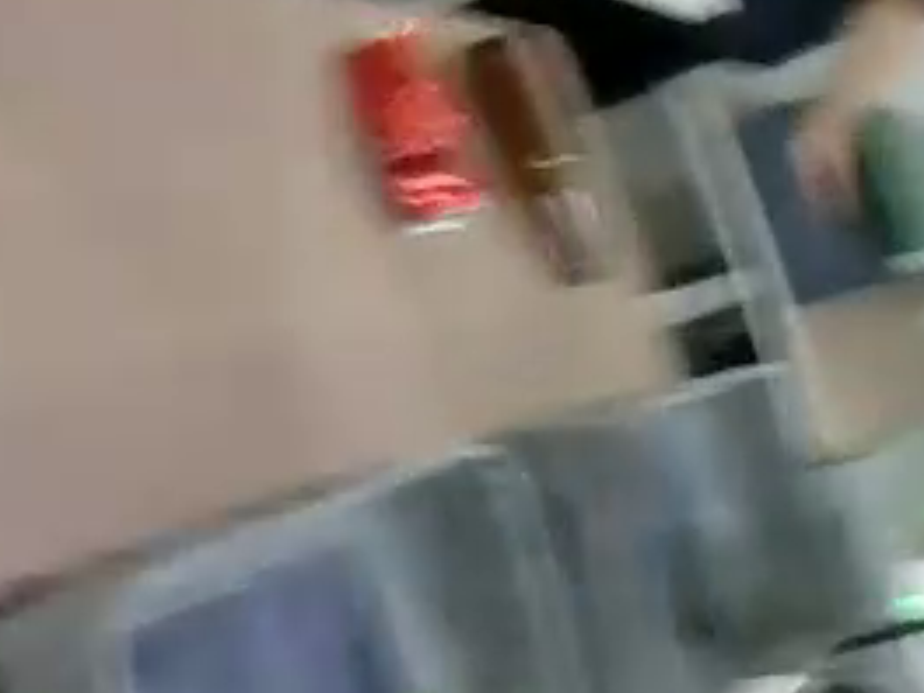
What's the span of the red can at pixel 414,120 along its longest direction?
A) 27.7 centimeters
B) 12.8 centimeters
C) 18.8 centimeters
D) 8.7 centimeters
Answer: B) 12.8 centimeters
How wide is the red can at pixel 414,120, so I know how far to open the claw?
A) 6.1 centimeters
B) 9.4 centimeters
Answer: A) 6.1 centimeters
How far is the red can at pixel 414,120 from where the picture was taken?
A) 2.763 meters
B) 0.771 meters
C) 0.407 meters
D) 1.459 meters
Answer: B) 0.771 meters
